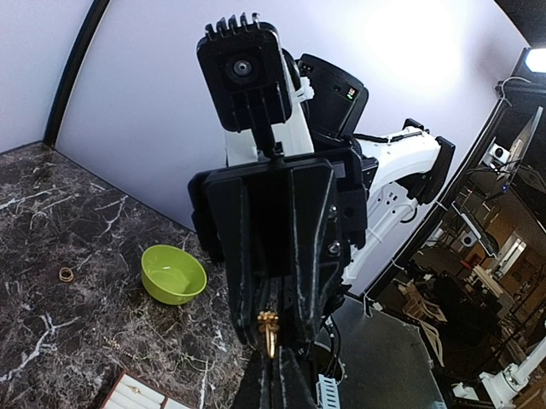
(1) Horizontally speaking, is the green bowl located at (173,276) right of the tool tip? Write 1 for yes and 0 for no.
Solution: 0
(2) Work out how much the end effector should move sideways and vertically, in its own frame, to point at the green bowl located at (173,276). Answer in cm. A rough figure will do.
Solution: left: 16 cm / down: 22 cm
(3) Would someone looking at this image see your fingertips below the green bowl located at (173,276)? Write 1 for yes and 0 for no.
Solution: 1
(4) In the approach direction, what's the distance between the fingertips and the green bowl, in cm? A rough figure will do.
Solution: 33 cm
